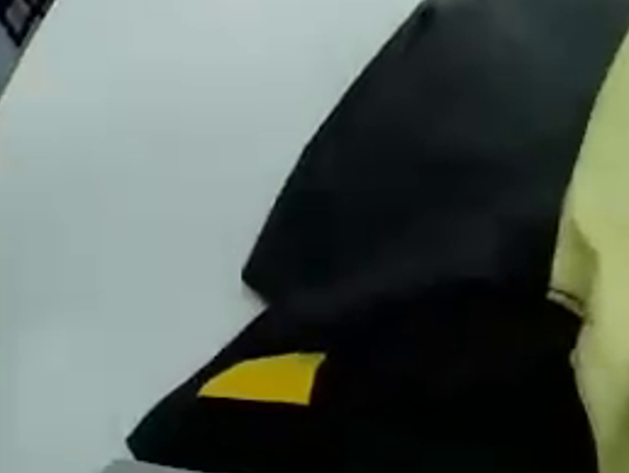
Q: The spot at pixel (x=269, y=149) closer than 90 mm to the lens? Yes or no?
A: no
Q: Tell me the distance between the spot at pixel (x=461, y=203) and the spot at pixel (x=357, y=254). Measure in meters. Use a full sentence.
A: The Euclidean distance from the spot at pixel (x=461, y=203) to the spot at pixel (x=357, y=254) measures 0.032 m.
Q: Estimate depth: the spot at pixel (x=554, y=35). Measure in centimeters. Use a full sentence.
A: From the lens, the spot at pixel (x=554, y=35) is about 16.0 cm away.
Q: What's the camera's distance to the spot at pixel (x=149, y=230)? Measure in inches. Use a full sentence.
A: Measured from the camera, the spot at pixel (x=149, y=230) is 7.1 in away.
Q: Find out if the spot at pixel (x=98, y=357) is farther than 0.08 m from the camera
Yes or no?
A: yes
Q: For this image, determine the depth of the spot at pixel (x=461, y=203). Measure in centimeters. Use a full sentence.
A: The spot at pixel (x=461, y=203) has a depth from the camera of 13.7 cm.
